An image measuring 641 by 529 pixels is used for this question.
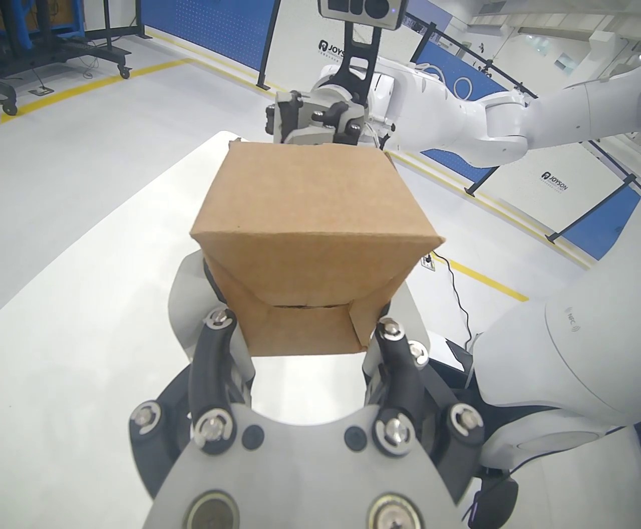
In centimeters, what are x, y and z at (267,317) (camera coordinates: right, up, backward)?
(-1.7, -2.1, -10.4)

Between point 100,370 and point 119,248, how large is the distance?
0.624 feet

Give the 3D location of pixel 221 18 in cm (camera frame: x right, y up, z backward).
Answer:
(-88.6, 261.7, -231.8)

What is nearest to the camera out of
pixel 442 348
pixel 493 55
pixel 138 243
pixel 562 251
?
pixel 138 243

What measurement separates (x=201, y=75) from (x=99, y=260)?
294.3cm

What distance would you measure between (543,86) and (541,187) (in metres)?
1.142

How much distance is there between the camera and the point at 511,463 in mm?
535

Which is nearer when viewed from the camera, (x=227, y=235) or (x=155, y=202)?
(x=227, y=235)

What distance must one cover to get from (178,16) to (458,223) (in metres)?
3.713

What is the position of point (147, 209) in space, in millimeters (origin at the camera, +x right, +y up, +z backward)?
(-294, 110, -435)

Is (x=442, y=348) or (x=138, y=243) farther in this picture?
(x=442, y=348)

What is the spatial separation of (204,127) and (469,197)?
10.114ft

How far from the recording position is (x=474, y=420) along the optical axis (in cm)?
6.8

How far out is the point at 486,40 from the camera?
2.706m

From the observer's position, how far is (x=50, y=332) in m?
0.269

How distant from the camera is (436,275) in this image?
1.720m

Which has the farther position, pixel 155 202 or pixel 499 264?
pixel 499 264

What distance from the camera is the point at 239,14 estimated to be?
2265mm

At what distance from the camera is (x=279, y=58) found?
250.6cm

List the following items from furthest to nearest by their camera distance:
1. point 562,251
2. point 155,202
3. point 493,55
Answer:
point 562,251 > point 493,55 > point 155,202

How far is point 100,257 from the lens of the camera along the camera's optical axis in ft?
1.145

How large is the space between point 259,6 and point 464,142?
3091 mm

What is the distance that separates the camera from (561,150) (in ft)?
7.959
